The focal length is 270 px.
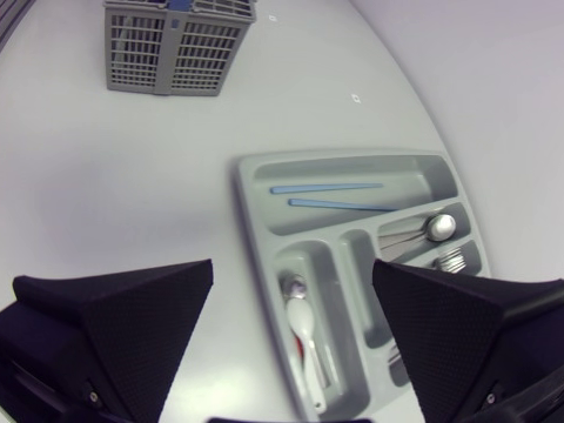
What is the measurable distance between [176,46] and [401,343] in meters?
0.273

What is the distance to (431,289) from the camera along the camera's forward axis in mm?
62

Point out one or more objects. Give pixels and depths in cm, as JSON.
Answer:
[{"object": "light-coloured utensil", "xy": [306, 323], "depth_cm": 24.5}]

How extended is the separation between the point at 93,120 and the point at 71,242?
131mm

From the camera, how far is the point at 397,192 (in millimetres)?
380

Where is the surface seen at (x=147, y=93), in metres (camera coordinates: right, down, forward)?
(-0.156, -0.132, 0.257)

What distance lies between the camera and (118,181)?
21.9cm

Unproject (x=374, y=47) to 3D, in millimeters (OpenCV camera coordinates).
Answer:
(235, -423, 567)

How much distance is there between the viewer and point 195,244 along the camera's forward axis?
234 mm

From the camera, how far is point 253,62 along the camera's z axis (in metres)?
0.349

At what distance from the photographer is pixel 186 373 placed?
189 mm

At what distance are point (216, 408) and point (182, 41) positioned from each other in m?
0.335

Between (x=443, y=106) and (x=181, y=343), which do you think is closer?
(x=181, y=343)

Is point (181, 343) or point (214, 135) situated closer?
point (181, 343)

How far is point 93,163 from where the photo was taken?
0.211 meters

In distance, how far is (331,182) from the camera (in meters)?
0.324

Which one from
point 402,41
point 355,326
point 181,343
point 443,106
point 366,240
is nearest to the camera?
point 181,343

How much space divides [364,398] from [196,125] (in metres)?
0.340
